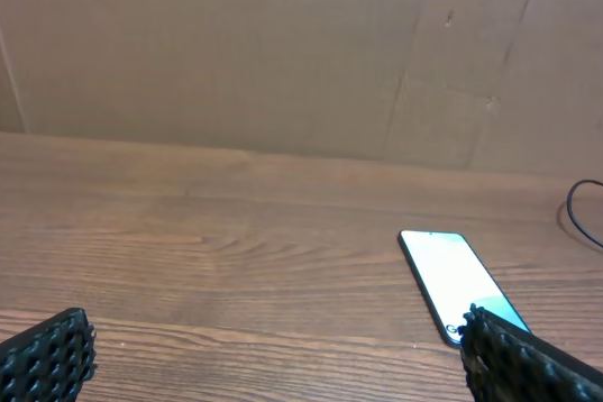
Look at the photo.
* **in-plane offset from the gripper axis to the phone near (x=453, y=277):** right by 183 millimetres, down by 155 millimetres
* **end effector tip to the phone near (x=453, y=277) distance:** 326 millimetres
